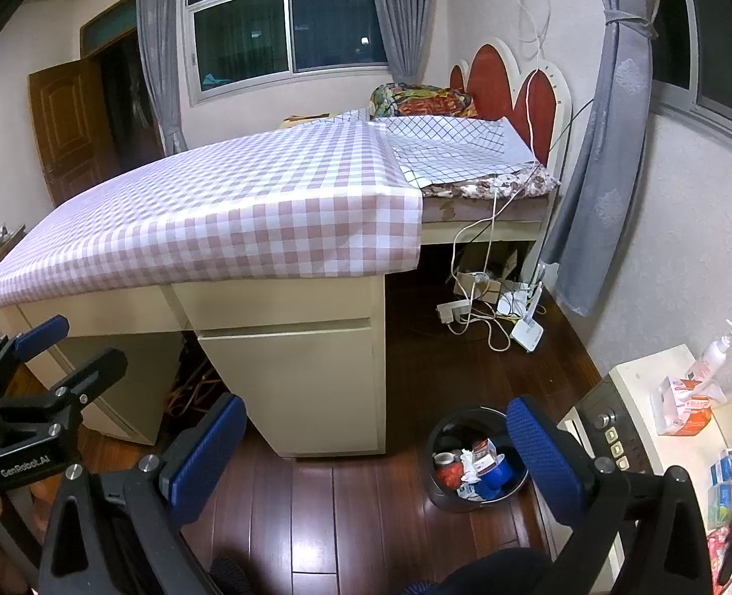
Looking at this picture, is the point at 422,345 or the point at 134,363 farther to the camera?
the point at 422,345

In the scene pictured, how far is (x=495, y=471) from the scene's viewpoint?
581 mm

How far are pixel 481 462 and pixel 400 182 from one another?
618mm

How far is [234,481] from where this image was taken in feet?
2.449

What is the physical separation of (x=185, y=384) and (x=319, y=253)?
977 millimetres

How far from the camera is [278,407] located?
57.6 cm

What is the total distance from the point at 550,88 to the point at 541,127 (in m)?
0.177

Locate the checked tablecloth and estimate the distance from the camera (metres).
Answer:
[219,211], 0.306 metres

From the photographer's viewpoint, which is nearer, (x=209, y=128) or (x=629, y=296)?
(x=629, y=296)

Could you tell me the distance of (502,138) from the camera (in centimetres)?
120.1

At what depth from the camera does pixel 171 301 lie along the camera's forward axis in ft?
1.262

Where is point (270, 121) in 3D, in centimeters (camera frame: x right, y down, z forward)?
(-78.9, -143.7, 215.9)

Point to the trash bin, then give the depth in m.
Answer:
(476, 464), 0.605 m

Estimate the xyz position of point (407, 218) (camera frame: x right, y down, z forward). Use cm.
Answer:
(4.3, -8.2, 31.4)

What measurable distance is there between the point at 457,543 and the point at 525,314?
0.903 metres

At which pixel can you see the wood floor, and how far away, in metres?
[351,515], 0.682 metres

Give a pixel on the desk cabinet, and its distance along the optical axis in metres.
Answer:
[296, 387], 0.528 metres

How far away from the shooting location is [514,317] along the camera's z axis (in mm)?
1143

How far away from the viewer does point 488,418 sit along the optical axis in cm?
66.0

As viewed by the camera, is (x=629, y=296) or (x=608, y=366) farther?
(x=608, y=366)

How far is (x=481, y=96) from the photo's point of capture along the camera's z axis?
54.81 inches
